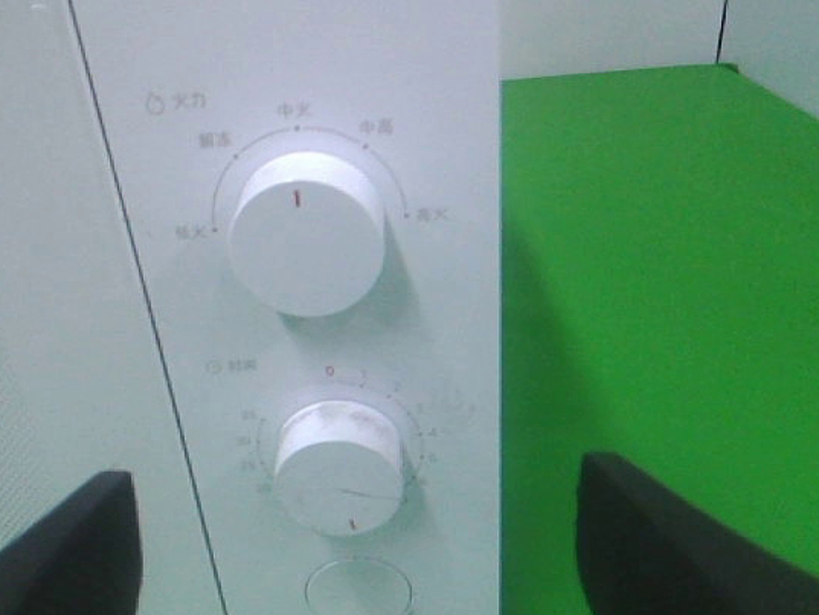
Find the real distance, not the image one, between the round button at [362, 594] and the knob at [307, 223]. (in cm) Digits only. 14.0
how wide would u say the knob at [307, 223] is
(in cm) Digits only. 3.5
Please report the distance between the lens and the round button at [362, 594]. (in cm) Digits only. 25.3
